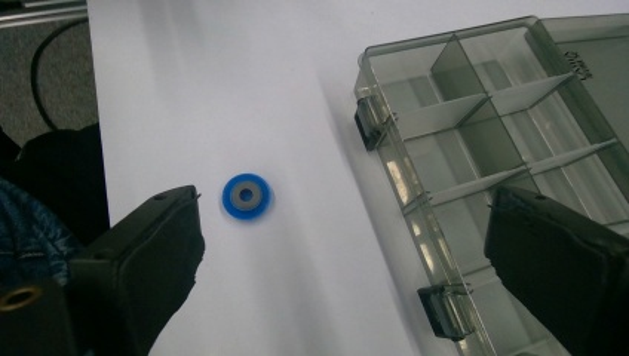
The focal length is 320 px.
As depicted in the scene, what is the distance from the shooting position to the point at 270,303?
0.183m

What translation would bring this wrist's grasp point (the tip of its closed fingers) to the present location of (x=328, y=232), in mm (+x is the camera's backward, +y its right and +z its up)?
(-87, 0, -25)

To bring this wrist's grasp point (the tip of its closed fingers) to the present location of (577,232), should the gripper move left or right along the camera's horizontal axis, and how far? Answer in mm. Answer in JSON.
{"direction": "right", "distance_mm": 45}

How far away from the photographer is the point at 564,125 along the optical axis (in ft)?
0.768

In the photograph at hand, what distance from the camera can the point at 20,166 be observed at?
0.294m

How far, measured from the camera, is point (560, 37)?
24.2cm

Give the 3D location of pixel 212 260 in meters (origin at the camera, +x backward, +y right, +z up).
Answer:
(-0.188, -0.059, -0.047)

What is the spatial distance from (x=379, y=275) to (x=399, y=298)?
18 mm

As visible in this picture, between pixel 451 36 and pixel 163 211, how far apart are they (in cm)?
20.7

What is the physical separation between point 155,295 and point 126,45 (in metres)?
0.226

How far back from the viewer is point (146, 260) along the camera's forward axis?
0.065 m

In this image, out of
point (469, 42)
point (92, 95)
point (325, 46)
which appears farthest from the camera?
point (92, 95)

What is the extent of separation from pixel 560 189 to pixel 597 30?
13.8cm

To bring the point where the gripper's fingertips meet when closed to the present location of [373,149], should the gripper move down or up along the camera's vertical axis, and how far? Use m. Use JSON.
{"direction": "up", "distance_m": 0.028}

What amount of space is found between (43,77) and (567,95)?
126.3cm

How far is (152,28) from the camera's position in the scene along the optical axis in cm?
23.6

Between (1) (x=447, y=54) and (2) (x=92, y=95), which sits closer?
(1) (x=447, y=54)

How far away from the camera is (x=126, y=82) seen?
0.725ft

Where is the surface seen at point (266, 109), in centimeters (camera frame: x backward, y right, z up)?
(-22.3, -3.2, 4.8)

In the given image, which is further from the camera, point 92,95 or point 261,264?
point 92,95

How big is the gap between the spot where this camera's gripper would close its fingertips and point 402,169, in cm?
8.0

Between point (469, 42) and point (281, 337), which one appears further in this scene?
point (469, 42)

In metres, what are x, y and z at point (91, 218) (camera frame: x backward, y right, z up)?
(-0.280, -0.195, -0.035)

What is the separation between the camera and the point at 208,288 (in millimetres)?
183

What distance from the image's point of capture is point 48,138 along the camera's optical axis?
1.054 ft

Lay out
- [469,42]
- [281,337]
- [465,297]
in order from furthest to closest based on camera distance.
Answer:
[469,42]
[281,337]
[465,297]

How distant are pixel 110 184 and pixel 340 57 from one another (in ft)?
0.589
